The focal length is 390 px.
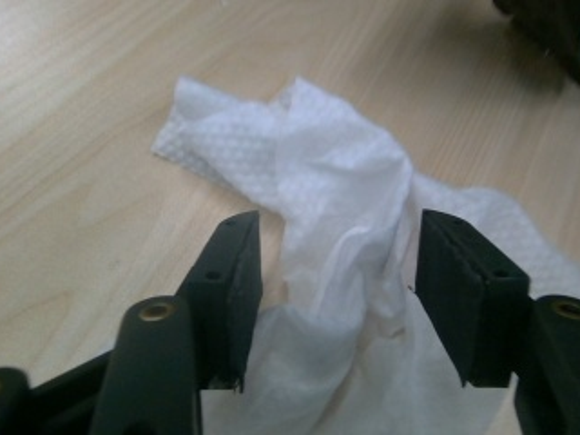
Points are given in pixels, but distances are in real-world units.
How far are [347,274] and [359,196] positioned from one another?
30mm

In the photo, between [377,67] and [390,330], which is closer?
[390,330]

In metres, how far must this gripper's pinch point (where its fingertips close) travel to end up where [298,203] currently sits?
0.017

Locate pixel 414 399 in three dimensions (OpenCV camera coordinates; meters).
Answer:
(0.031, 0.045, 0.095)

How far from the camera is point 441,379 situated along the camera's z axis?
97 millimetres

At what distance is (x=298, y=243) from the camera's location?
0.112m

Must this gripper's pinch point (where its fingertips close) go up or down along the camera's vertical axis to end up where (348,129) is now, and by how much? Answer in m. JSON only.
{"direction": "up", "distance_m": 0.038}

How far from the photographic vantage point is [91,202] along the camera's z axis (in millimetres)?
132

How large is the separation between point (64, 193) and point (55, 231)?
1.4cm

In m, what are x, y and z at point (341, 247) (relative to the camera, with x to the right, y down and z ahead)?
(0.014, 0.008, 0.106)

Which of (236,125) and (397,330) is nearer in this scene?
(397,330)

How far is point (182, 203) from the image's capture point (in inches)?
5.30

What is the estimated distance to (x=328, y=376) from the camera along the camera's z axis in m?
0.094

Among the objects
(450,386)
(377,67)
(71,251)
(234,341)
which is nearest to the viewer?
(234,341)

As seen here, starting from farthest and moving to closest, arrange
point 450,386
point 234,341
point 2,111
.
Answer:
point 2,111 > point 450,386 > point 234,341

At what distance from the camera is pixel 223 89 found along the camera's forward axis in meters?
0.158

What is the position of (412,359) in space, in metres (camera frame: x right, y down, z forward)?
(0.031, 0.036, 0.099)

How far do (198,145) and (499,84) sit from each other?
5.46 inches

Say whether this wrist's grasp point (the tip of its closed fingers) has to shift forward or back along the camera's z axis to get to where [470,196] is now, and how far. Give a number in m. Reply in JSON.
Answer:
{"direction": "forward", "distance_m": 0.020}

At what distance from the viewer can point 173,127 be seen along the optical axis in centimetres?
14.5

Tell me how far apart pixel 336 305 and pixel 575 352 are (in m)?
0.054

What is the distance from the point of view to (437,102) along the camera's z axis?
167 millimetres

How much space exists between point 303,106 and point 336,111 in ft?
0.038

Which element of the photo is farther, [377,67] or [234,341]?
[377,67]

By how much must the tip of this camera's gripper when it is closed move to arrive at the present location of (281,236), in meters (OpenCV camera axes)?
(-0.016, -0.002, 0.006)

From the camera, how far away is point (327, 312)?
9.9 centimetres

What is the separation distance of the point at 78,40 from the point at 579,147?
21.5cm
